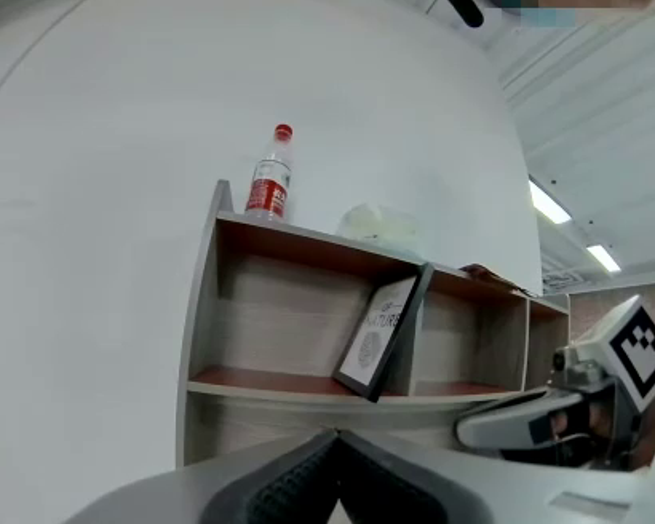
Input: How far is the shelf seen at (203, 325) located from point (222, 412)?
Output: 0.172 m
Input: Ranking the shelf seen at (203, 325) and the bottle seen at (272, 176) by distance from the camera, which comes out farther?
Output: the bottle
Input: How far is point (213, 404) away from point (301, 310)?
Output: 0.226 m
Input: how much deeper in the frame is point (229, 163) than point (213, 404)
Output: 0.125 m
